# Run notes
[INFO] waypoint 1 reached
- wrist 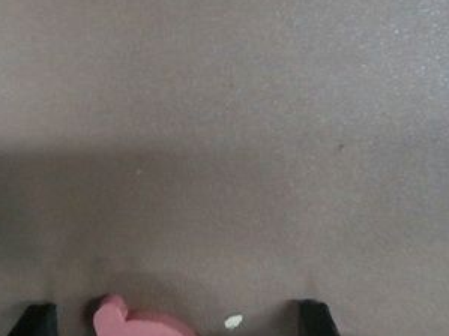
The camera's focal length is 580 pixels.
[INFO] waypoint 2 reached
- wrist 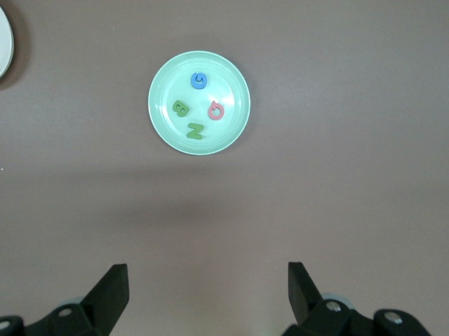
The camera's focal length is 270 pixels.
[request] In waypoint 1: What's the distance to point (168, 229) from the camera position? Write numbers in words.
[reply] One hundred fifty-eight millimetres.
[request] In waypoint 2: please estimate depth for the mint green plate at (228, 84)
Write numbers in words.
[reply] Five hundred thirty-four millimetres.
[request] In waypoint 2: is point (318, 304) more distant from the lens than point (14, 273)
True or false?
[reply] False.
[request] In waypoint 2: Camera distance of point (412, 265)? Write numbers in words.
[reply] Five hundred ninety-one millimetres.
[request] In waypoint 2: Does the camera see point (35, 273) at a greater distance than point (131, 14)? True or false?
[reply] True.
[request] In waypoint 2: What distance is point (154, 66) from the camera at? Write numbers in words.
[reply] Five hundred thirty-seven millimetres.
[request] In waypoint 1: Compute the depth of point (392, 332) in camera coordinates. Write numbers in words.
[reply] One hundred fifty-eight millimetres.
